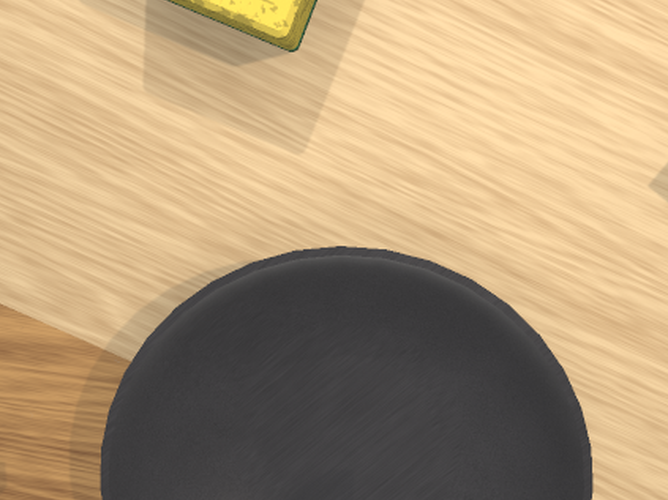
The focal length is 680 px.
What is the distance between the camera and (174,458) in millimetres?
263

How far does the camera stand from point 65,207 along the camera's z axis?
0.876 ft

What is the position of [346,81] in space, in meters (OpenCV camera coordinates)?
(0.005, -0.064, 0.255)

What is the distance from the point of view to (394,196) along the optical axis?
261mm

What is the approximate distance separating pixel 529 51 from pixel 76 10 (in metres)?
0.170

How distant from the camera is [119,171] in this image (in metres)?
0.264

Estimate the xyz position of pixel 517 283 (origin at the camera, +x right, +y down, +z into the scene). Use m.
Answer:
(0.072, 0.013, 0.265)

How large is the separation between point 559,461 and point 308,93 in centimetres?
16.3

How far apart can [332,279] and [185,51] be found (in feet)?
0.335

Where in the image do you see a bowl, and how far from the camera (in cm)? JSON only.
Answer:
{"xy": [346, 407], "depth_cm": 27.2}

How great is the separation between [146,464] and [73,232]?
3.70 inches

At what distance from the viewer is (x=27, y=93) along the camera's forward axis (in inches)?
10.24

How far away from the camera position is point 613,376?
27.0cm

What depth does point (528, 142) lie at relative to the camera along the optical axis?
0.839ft

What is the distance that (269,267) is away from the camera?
22.2cm
